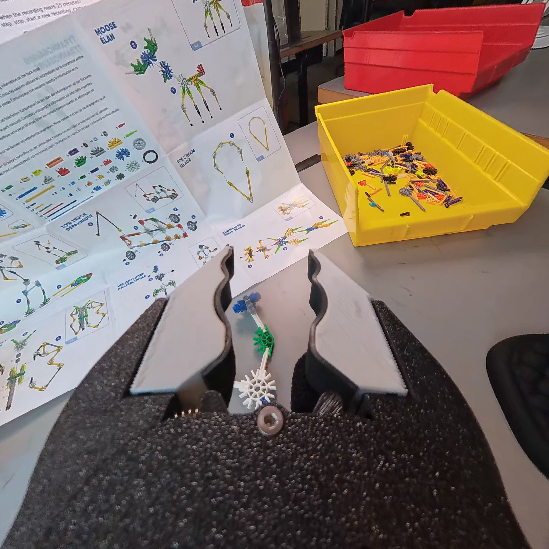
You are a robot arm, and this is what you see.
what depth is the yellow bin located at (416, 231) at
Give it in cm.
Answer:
About 30cm from the camera.
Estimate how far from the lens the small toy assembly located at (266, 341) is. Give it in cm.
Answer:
It's about 27cm away.
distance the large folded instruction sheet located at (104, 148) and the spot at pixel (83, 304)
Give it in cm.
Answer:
Roughly 22cm in a straight line.
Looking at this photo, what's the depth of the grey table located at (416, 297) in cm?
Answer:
I'd estimate 28cm.
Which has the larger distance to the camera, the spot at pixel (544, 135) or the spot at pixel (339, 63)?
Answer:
The spot at pixel (339, 63) is the more distant one.
